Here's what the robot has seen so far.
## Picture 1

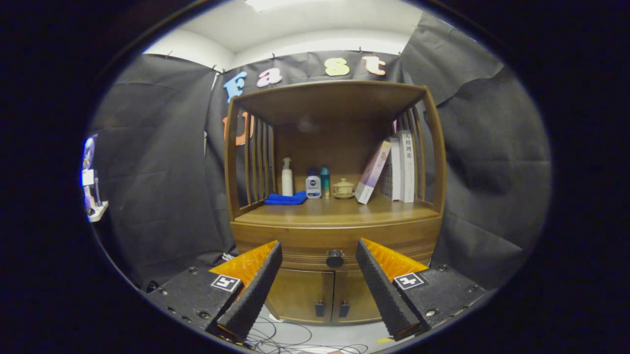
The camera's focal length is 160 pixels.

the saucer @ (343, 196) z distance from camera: 709 millimeters
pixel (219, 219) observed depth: 1185 millimeters
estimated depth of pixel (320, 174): 838 millimeters
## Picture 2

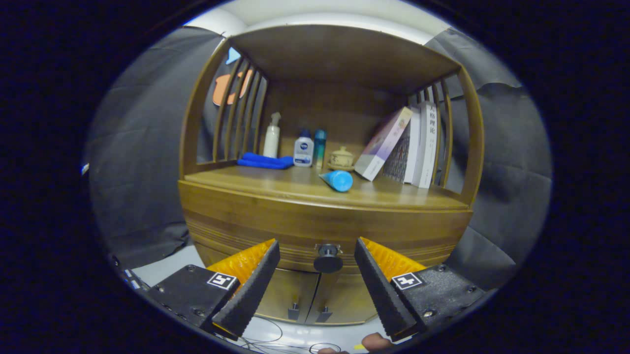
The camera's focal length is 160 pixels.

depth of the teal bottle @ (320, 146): 513 millimeters
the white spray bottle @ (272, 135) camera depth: 497 millimeters
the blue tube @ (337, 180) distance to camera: 224 millimeters
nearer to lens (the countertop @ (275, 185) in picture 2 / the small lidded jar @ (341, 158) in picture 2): The countertop
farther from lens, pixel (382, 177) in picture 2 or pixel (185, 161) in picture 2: Pixel (382, 177) in picture 2
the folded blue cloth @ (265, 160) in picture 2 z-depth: 406 millimeters
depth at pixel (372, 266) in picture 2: 89 millimeters
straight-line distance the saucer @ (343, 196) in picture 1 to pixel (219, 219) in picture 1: 1165 millimeters
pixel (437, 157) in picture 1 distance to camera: 326 millimeters
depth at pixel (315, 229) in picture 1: 349 millimeters
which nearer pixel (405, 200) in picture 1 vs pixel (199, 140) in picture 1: Pixel (405, 200) in picture 1
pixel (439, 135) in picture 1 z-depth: 304 millimeters
